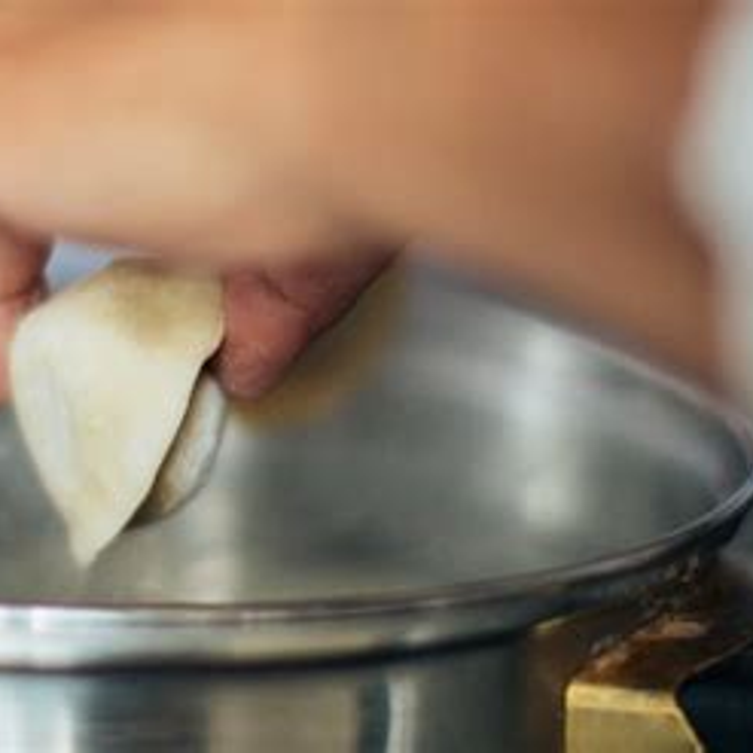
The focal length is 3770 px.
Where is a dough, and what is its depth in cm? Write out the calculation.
Location: (120, 394)
Edges: (86, 562), (144, 263)
Size in pixels = sqrt((144 - 86)**2 + (562 - 263)**2) = 305 px
Physical size ~ 5.4 cm
Distance from the camera = focal length * physical size / size in pixels = 3770 * 5.4 / 305 = 66.7 cm
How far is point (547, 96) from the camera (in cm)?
51.5
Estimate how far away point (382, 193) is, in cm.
53.2
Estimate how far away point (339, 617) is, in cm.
57.1
